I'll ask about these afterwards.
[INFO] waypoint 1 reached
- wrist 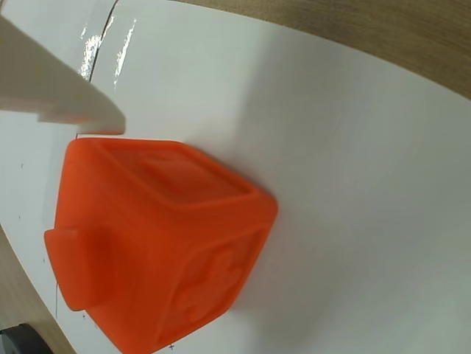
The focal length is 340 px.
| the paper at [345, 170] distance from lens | 13.1 centimeters |
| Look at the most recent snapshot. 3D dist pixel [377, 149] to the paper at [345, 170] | 1.6 centimeters |
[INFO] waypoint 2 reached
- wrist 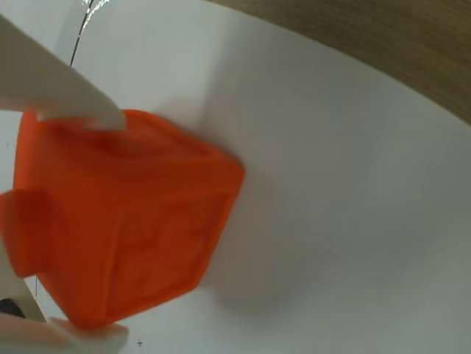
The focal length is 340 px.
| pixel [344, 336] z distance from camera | 11.2 centimeters |
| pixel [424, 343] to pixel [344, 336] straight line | 3.4 centimeters |
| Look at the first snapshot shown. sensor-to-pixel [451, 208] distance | 10.6 centimeters |
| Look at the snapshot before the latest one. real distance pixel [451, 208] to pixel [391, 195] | 2.7 centimeters |
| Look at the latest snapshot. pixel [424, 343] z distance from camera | 9.2 centimeters |
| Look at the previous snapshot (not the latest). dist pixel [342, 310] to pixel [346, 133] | 8.0 centimeters |
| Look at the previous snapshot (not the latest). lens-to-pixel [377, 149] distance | 12.3 centimeters |
